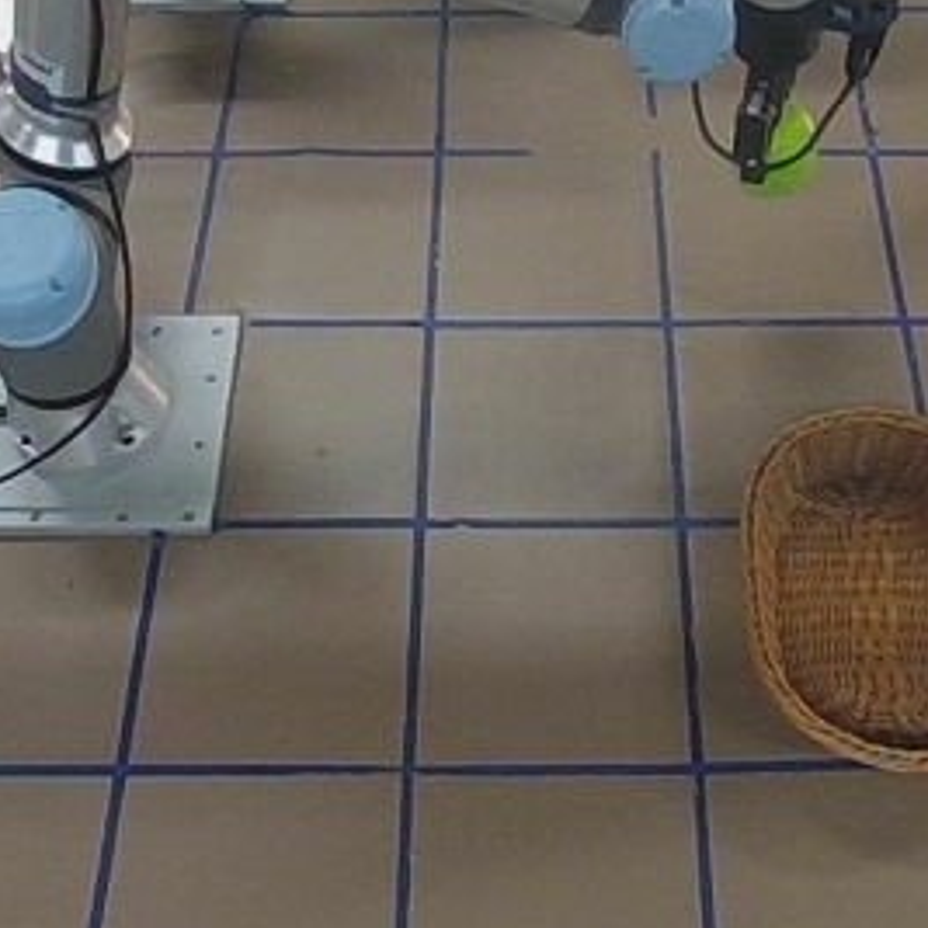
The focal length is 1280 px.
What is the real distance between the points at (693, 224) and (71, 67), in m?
0.646
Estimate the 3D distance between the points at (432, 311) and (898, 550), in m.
0.524
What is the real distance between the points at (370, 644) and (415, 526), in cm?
12.7
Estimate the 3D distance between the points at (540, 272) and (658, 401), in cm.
20.6
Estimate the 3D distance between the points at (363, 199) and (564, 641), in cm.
58.0
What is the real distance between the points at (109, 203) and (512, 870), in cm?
65.8
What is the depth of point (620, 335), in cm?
129.6
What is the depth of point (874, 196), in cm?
139.0
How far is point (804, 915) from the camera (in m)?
1.002
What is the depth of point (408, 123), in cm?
144.9
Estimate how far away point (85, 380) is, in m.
1.102
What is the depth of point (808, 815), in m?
1.044
